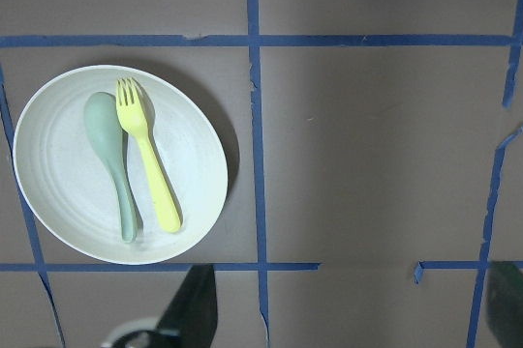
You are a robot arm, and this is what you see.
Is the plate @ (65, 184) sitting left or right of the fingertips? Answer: left
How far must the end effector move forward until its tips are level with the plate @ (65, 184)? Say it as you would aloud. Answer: twenty-eight centimetres
